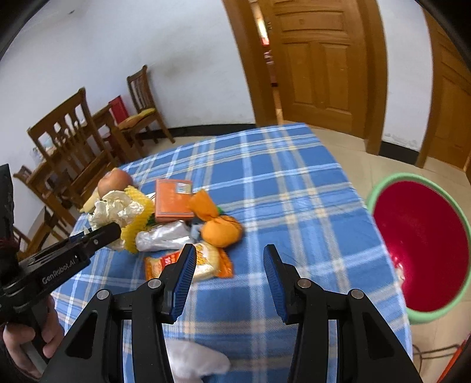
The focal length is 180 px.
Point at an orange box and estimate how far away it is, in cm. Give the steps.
Location: (174, 194)
Opposite edges: (172, 179), (174, 220)
Size in pixels = sqrt((174 - 172)^2 + (220 - 179)^2) = 41 px
Physical size ≈ 4.6 cm
Distance from the camera = focal length * physical size / size in pixels = 180 * 4.6 / 41 = 20.2 cm
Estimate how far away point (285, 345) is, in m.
0.114
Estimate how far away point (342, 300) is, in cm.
6.5
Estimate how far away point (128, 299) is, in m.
0.066
